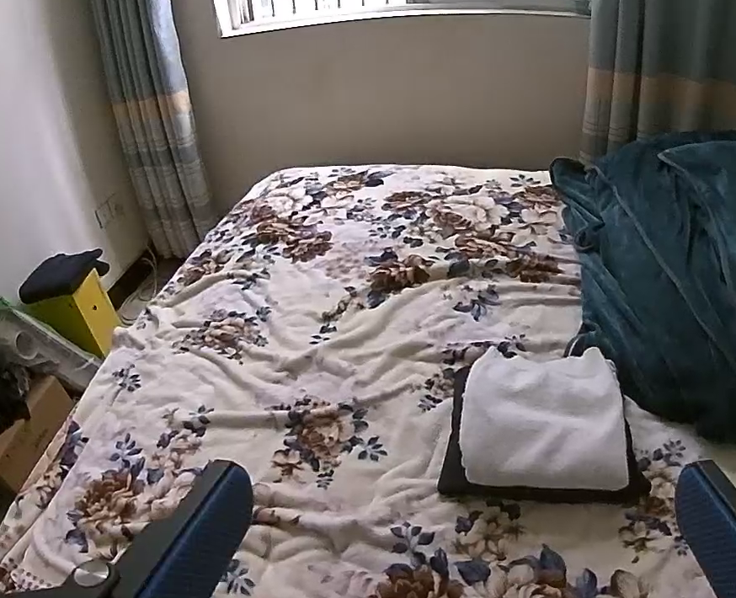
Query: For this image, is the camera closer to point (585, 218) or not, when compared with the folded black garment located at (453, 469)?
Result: nope
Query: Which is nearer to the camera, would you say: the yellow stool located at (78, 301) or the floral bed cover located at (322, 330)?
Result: the floral bed cover
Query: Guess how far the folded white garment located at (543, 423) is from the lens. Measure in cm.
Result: 70.5 cm
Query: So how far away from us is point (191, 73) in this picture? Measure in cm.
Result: 198.4 cm
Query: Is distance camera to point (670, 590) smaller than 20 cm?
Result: nope
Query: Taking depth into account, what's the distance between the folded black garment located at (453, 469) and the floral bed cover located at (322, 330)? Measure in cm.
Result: 43.8 cm
